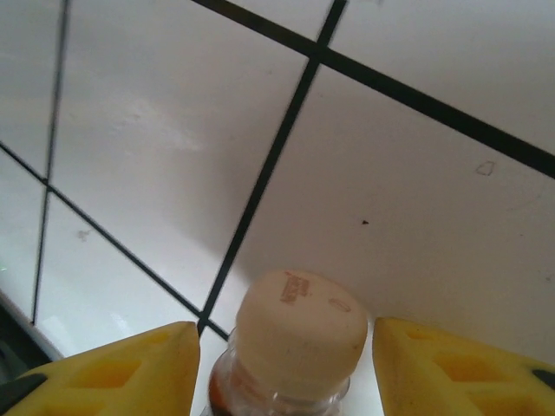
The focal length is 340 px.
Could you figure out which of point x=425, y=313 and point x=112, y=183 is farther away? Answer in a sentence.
Point x=112, y=183 is deeper.
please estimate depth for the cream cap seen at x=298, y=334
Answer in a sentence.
It's about 3 inches away.
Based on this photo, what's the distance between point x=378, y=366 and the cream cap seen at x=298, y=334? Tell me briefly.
approx 1 inch
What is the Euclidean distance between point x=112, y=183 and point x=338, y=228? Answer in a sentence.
They're about 4 inches apart.
